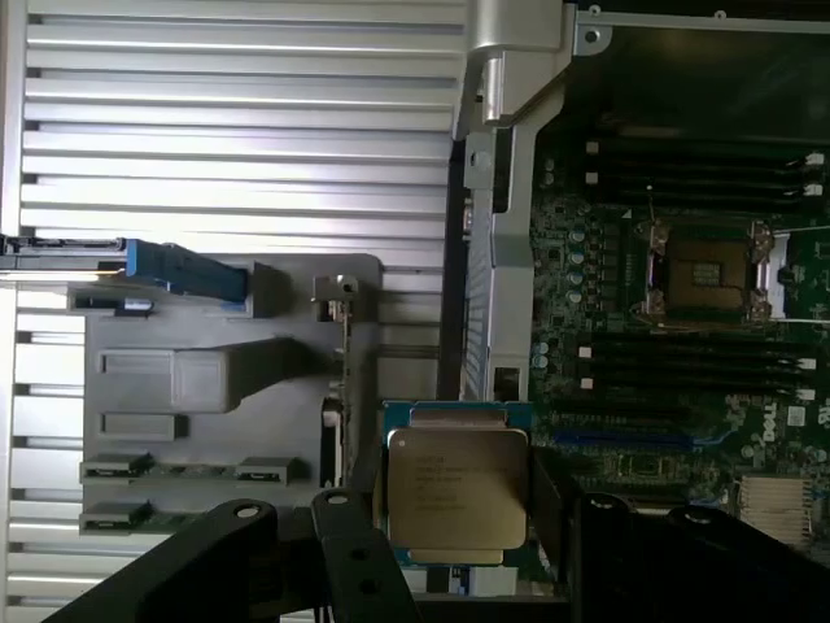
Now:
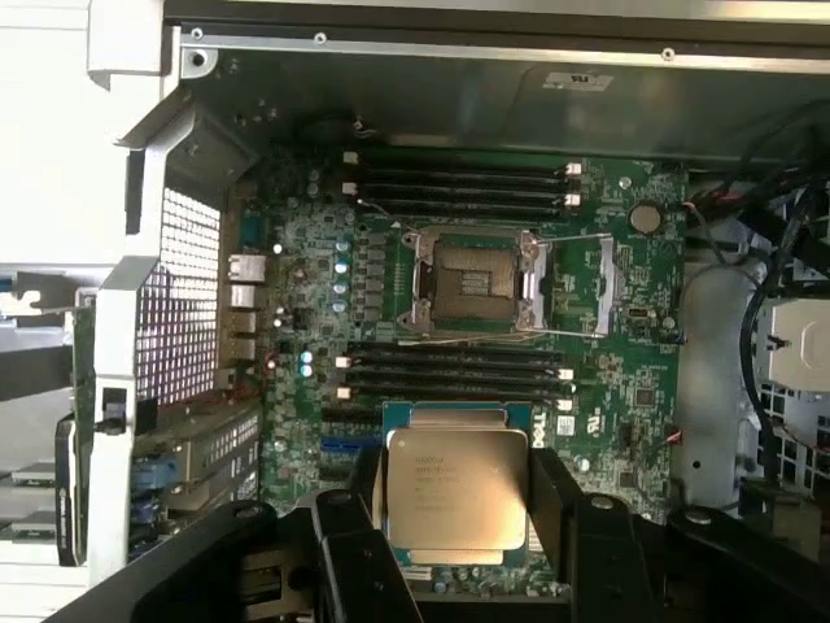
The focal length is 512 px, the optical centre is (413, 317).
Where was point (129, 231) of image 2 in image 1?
[495, 210]
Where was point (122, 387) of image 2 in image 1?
[515, 367]
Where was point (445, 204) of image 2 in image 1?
[677, 195]
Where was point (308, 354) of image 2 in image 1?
[544, 345]
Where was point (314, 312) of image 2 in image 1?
[544, 302]
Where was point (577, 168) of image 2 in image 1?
[820, 158]
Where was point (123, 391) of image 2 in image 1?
[516, 371]
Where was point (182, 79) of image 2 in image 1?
[574, 56]
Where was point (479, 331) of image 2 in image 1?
[711, 322]
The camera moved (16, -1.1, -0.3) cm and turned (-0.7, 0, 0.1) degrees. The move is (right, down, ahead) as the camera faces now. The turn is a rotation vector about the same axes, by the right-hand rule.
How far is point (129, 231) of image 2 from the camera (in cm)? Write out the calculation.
Same point in image 1: (495, 210)
Lens distortion: small
Corrected for the turn = (495, 210) rotated by (0.7, 0, -0.1) degrees = (495, 203)
Shift in x = 495 - 129 = 366 px
Pixels from centre = 495 - 413 = 82 px
Depth = (focal length × move right - pixels from centre × move ahead) / shift = (512 × 16 - 82 × (-0.3)) / 366 = (8192 - (-24.6)) / 366 = 8216.6 / 366 = 22.4 cm
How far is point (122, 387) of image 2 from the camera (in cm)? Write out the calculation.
Same point in image 1: (515, 367)
Lens distortion: small
Corrected for the turn = (515, 367) rotated by (0.7, 0, -0.1) degrees = (515, 361)
Shift in x = 515 - 122 = 393 px
Pixels from centre = 515 - 413 = 102 px
Depth = (focal length × move right - pixels from centre × move ahead) / shift = (512 × 16 - 102 × (-0.3)) / 393 = (8192 - (-30.6)) / 393 = 8222.6 / 393 = 20.9 cm
